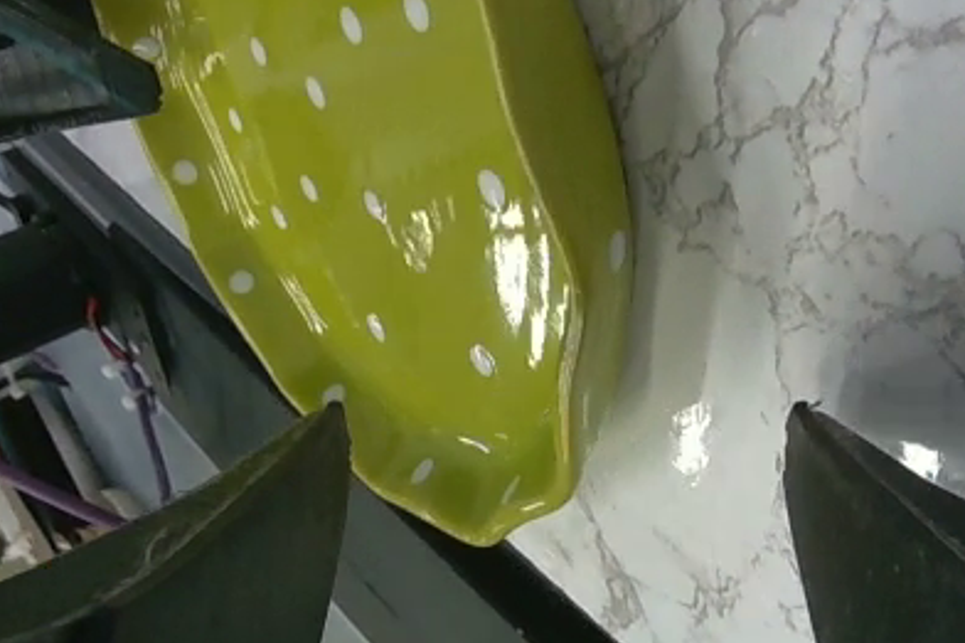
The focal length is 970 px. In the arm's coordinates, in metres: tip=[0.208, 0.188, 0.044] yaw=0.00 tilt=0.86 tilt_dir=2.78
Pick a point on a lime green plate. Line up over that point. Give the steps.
Lime green plate: at (377, 139)
Going straight down, the gripper lands at: (706, 341)
Gap right in the picture ≈ -0.087 m
Gap up in the picture ≈ 0.012 m
Picture right, in the arm's axes = (cos(yaw), sin(yaw)) = (cos(0.00), sin(0.00)) = (1.000, 0.000)
Picture up, in the arm's axes = (-sin(yaw), cos(yaw)) = (0.000, 1.000)
Move = gap right * picture right + gap up * picture up = -0.087 * (1.000, 0.000) + 0.012 * (0.000, 1.000) = (-0.087, 0.012) m
Goal = tip + move = (0.208, 0.188) + (-0.087, 0.012) = (0.121, 0.200) m
Length of the move = sqrt((-0.087)^2 + 0.012^2) = 0.088 m
Lined up already (within 0.02 m)? 0.088 >= 0.02, so no
